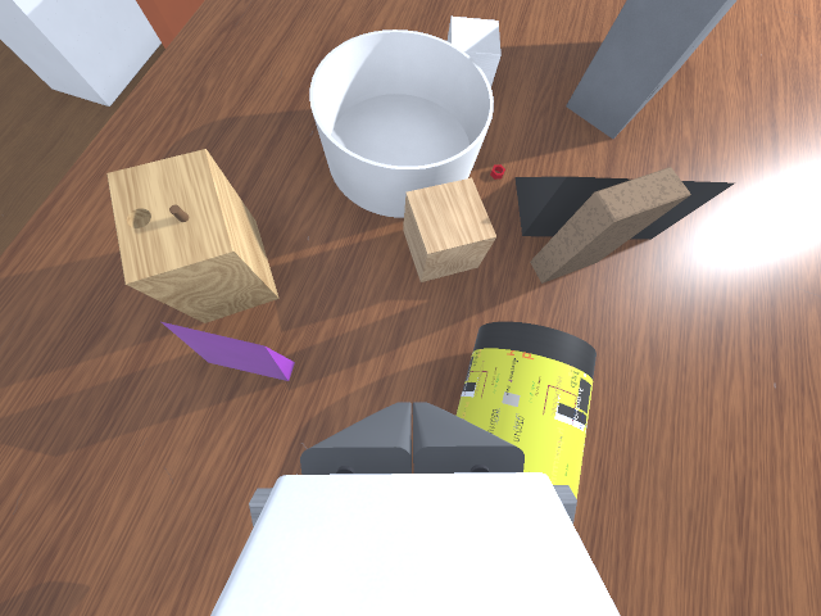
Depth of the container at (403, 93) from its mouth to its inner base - 4.5 centimetres
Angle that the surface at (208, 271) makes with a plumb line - 0 deg
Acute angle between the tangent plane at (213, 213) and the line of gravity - 90 deg
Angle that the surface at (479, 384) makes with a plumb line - 27 deg
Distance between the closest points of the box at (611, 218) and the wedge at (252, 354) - 17.6 centimetres
